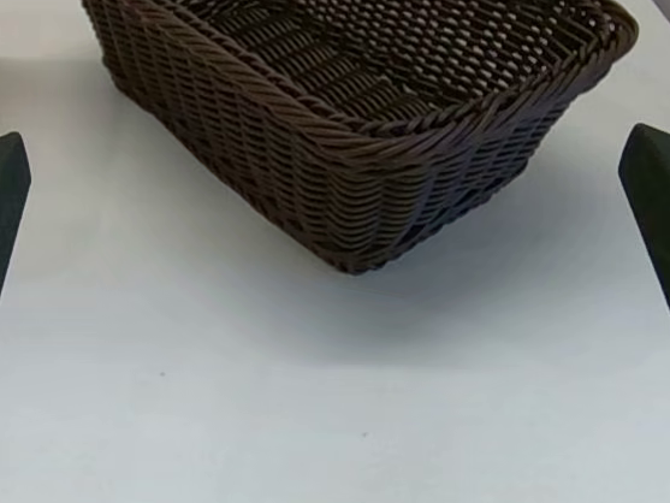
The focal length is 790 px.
Camera-to-point at column 365, row 87 range? A rough figure will do. Don't use digits. Twenty-three inches.
the depth at the point at column 538, row 10? A rough figure will do. Don't use digits. Nineteen inches.
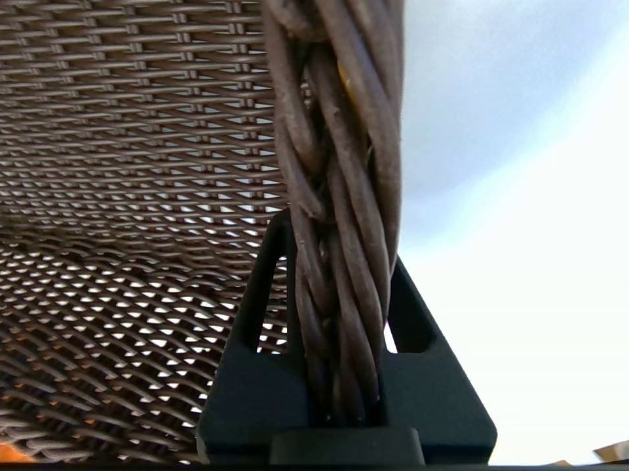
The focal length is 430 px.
Camera-to-point at column 620, row 74 range? A rough figure will do. Don't use digits. Ten inches.
the depth at the point at column 479, row 95? A rough figure will do. Don't use digits. Ten inches.
